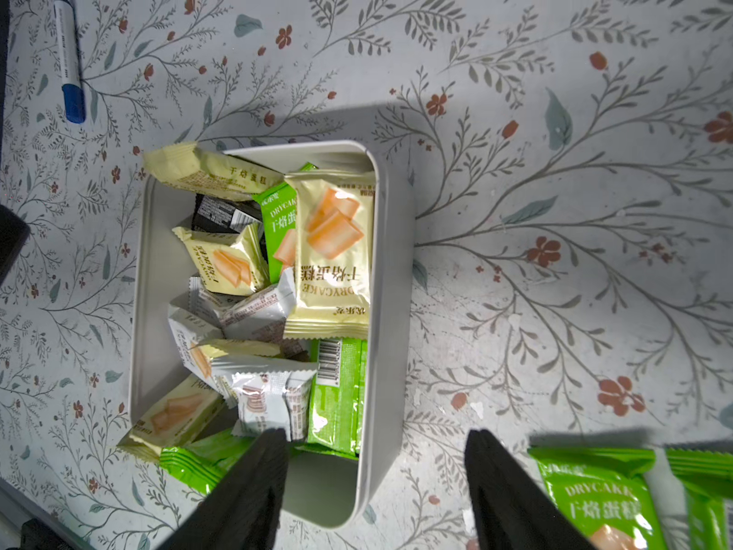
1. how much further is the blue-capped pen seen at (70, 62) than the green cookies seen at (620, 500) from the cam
approximately 9.1 inches
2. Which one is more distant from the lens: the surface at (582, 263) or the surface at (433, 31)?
the surface at (433, 31)
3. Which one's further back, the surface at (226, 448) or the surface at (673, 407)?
the surface at (226, 448)
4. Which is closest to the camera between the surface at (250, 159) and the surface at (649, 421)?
the surface at (649, 421)
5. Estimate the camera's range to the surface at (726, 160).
approximately 5.3 inches
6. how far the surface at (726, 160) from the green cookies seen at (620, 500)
approximately 6.1 inches
